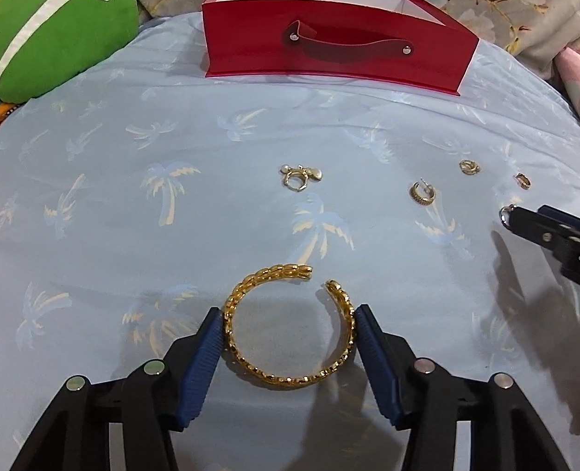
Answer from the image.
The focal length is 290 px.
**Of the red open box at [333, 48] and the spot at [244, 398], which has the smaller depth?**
the spot at [244, 398]

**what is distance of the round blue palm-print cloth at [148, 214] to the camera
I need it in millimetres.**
around 159 mm

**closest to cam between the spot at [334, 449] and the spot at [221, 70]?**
the spot at [334, 449]

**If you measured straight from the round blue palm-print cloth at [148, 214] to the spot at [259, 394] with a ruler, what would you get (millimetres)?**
around 120 mm

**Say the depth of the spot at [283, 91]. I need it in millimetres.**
around 251 mm

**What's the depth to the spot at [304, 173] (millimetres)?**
around 183 mm

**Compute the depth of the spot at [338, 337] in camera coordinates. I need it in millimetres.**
around 123 mm

